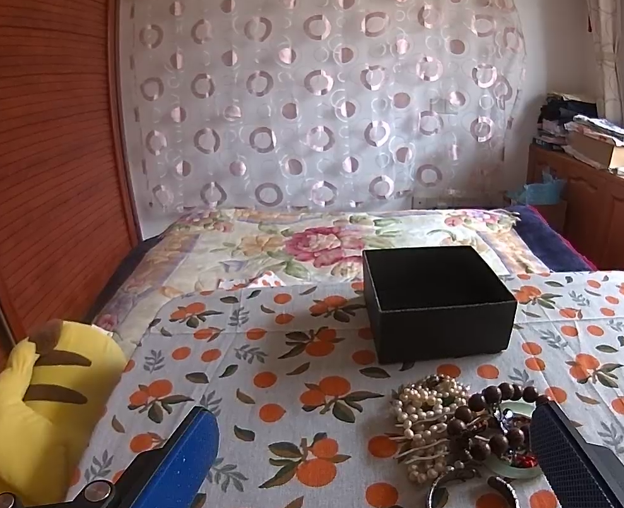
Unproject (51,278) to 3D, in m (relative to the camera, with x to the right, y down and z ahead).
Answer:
(-0.668, 0.040, 0.825)

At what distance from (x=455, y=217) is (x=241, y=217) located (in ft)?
2.712

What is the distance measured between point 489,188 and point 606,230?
0.813m

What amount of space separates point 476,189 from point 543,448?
91.80 inches

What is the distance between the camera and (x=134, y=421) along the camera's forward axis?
28.8cm

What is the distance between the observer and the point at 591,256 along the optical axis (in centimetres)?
155.2

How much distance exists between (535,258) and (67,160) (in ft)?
4.814

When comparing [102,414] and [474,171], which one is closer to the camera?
[102,414]

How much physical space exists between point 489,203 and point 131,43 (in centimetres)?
237.4

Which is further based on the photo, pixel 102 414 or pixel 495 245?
pixel 495 245

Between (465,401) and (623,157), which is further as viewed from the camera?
(623,157)

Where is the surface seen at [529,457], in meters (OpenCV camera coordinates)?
(0.148, 0.140, 0.211)

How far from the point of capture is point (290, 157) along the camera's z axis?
7.086 feet

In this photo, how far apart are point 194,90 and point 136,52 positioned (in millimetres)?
470

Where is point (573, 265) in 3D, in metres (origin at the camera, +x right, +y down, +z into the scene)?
(0.822, 0.016, 1.034)

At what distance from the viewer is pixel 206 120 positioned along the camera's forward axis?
207.3cm

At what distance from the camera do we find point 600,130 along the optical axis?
1437mm

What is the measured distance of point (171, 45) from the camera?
1892mm

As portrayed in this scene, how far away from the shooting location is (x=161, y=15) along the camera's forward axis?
181.6cm

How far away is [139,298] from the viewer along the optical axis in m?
0.892

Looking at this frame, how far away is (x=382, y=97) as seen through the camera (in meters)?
2.027

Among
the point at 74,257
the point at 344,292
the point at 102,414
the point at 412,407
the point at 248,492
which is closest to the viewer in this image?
the point at 248,492

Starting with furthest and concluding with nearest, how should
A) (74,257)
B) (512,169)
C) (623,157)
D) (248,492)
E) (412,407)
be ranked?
(512,169) > (623,157) > (74,257) > (412,407) > (248,492)
